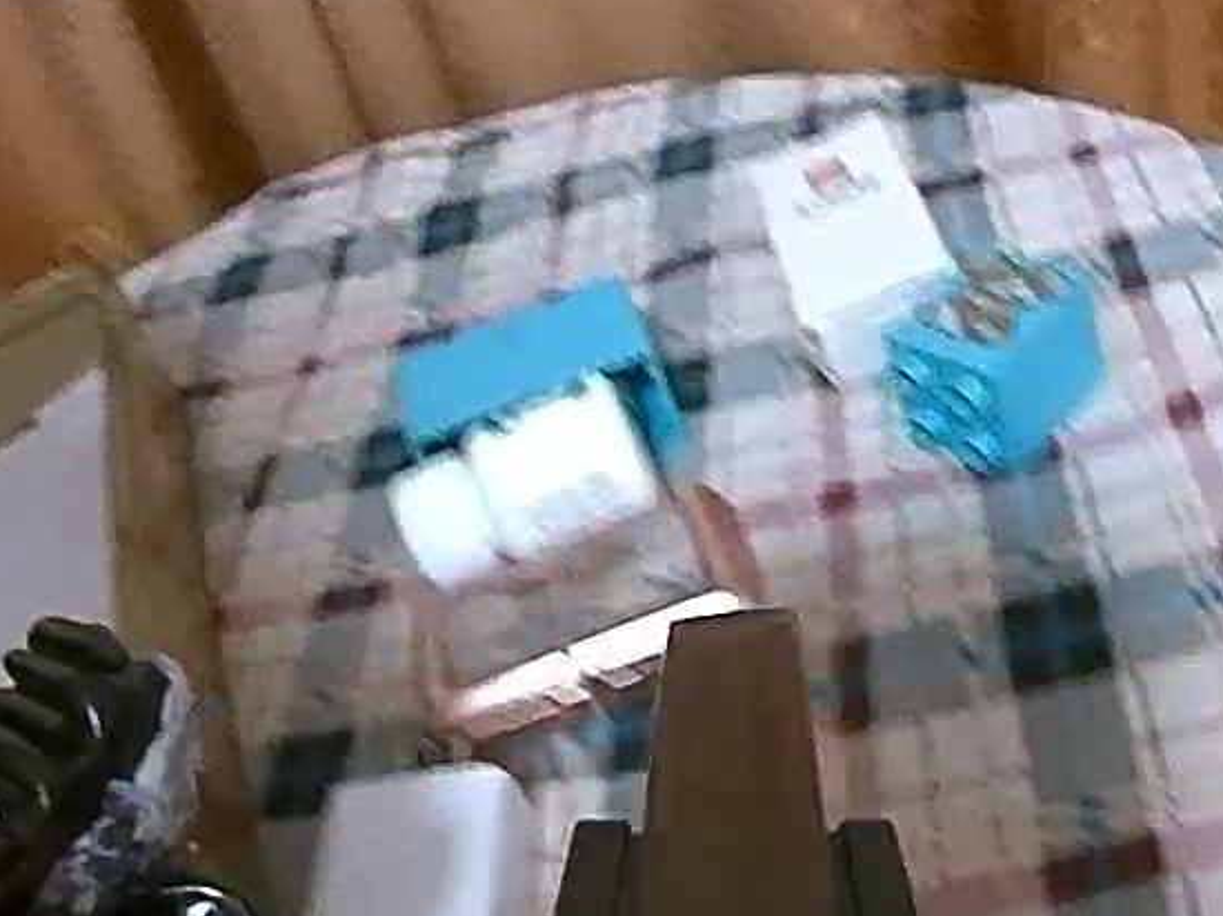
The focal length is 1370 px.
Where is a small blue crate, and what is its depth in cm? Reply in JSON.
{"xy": [992, 356], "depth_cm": 28.7}
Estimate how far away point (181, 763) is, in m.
0.151
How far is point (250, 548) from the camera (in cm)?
36.0
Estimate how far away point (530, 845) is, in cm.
25.4
